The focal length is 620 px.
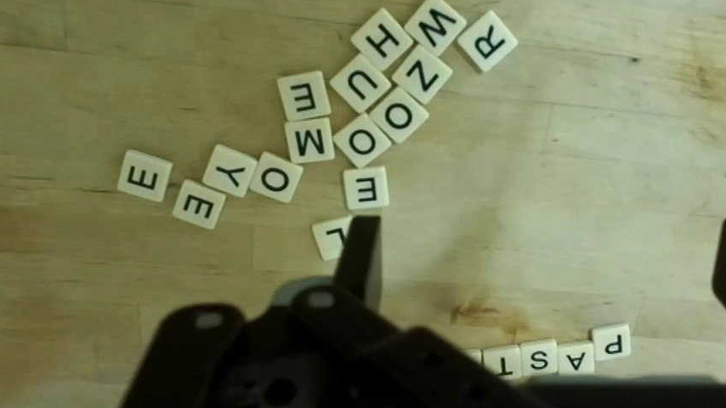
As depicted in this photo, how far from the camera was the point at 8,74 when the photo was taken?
0.854 feet

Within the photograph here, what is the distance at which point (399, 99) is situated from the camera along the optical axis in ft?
0.836

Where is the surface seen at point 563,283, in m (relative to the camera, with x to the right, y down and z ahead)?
(0.096, 0.038, 0.294)

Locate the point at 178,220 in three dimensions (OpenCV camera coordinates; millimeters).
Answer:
(-80, 7, 285)

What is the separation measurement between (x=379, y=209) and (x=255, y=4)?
0.100m

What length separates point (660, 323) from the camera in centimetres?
30.2

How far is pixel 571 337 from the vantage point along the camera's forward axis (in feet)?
1.004

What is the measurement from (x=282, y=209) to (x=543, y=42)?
5.24 inches

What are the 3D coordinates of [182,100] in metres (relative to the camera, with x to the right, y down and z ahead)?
(-0.073, -0.042, 0.262)

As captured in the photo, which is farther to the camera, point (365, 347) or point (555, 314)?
point (555, 314)

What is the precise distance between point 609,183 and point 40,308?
26.6 centimetres

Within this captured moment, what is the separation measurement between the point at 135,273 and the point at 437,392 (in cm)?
24.0

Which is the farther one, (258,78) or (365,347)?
(258,78)

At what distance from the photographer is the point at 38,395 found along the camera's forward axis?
327 mm

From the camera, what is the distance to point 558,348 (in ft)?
0.999

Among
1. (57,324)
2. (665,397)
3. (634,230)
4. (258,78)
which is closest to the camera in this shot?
(665,397)

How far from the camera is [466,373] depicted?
88 millimetres

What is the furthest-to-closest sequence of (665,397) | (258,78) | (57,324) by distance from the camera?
1. (57,324)
2. (258,78)
3. (665,397)

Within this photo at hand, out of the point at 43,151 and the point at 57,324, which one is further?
the point at 57,324

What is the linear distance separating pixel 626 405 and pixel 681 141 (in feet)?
0.690

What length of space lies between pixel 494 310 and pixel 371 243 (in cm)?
17.6

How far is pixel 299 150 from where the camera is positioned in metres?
0.265

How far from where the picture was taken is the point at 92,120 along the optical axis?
26.7 cm
